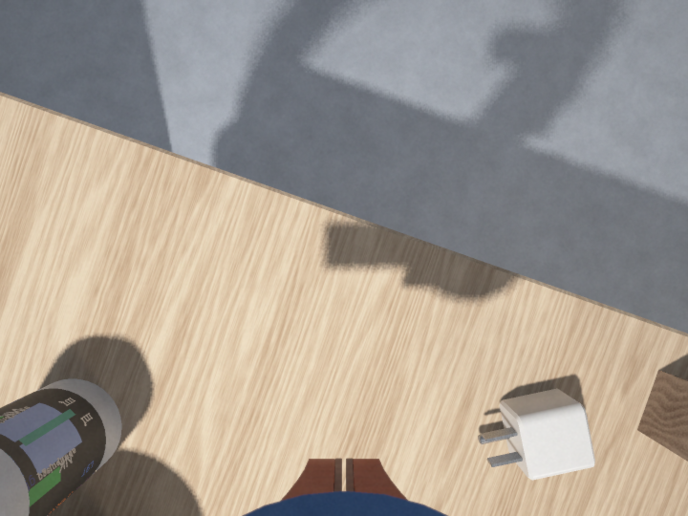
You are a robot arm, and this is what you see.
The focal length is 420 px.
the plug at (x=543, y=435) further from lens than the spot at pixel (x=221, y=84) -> No.
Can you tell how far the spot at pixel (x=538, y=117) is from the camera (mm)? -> 1036 mm.
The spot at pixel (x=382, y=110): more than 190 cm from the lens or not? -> No.
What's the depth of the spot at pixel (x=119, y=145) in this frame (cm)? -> 22 cm.
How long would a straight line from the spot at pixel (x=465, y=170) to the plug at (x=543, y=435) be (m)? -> 0.92 m.
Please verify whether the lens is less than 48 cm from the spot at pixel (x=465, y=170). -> No.
